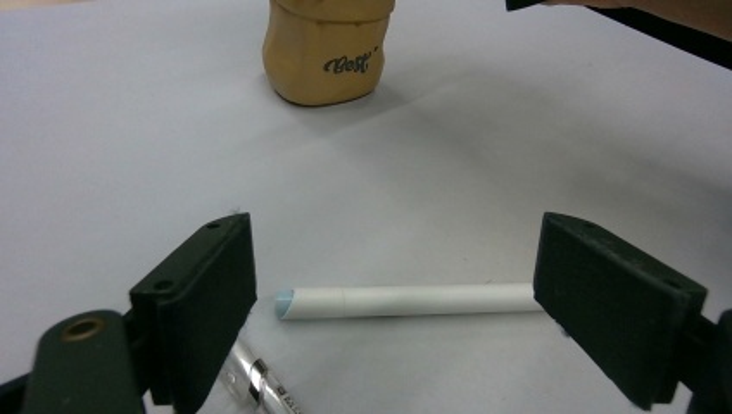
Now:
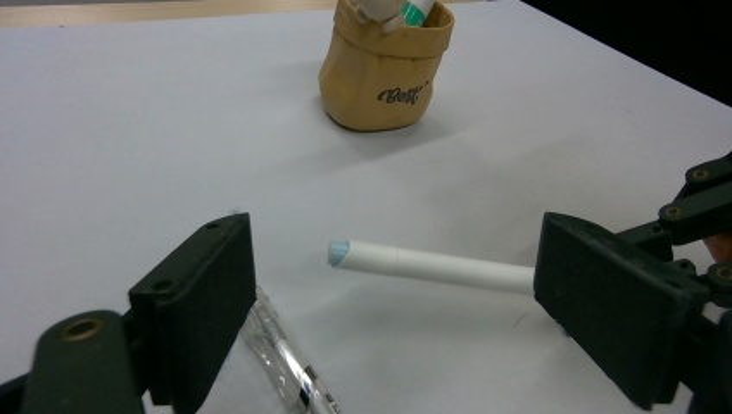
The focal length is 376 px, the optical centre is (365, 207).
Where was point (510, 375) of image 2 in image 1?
[473, 346]
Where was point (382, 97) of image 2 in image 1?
[328, 68]
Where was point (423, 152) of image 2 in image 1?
[380, 123]
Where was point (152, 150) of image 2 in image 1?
[82, 145]
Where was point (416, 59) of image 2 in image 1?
[361, 23]
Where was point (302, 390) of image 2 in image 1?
[252, 386]
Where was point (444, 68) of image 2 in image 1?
[401, 33]
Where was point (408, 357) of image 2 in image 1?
[366, 339]
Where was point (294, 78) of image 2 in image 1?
[239, 55]
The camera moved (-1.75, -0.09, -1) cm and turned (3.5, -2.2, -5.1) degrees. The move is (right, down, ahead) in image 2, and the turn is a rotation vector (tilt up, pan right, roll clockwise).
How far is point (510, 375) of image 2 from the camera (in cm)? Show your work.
Match in image 1: (473, 346)
Lens distortion: small
With the camera's turn undone = (473, 346) rotated by (-3.5, 2.2, 5.1) degrees = (477, 385)
Parallax in x = 477 - 510 = -33 px
Pixels from centre = 477 - 365 = 112 px
Depth = (focal length * move right - pixels from centre * move ahead) / parallax = (376 * (-1.75) - 112 * (-1)) / (-33) = (-658 - (-112)) / (-33) = -546 / (-33) = 16.5 cm
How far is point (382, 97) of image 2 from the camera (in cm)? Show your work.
Match in image 1: (328, 68)
Lens distortion: small
With the camera's turn undone = (328, 68) rotated by (-3.5, 2.2, 5.1) degrees = (354, 92)
Parallax in x = 354 - 382 = -28 px
Pixels from centre = 354 - 365 = -11 px
Depth = (focal length * move right - pixels from centre * move ahead) / parallax = (376 * (-1.75) - (-11) * (-1)) / (-28) = (-658 - 11) / (-28) = -669 / (-28) = 23.9 cm
